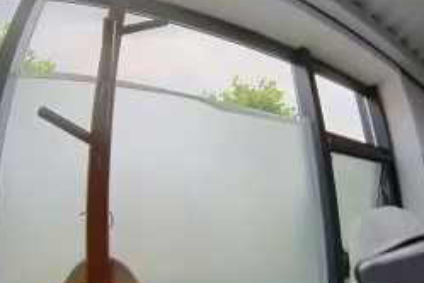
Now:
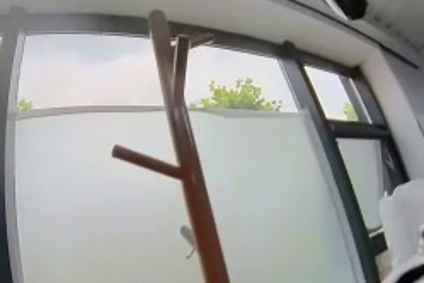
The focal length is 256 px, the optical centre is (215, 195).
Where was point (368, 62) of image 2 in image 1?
[385, 83]
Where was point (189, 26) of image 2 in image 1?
[205, 16]
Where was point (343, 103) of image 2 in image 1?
[352, 121]
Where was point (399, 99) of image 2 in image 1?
[409, 126]
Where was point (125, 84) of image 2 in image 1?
[131, 62]
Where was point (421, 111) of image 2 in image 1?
out of view
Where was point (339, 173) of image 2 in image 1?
[326, 187]
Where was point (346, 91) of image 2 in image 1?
[359, 109]
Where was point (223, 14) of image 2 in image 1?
[241, 10]
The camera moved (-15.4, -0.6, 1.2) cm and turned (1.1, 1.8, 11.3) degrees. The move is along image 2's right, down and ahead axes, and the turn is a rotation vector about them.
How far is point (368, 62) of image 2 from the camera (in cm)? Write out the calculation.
Match in image 1: (385, 83)
Lens distortion: too large to triangulate
Depth: about 201.7 cm
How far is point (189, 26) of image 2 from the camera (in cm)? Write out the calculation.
Match in image 1: (205, 16)
Lens distortion: too large to triangulate
Depth: about 139.1 cm
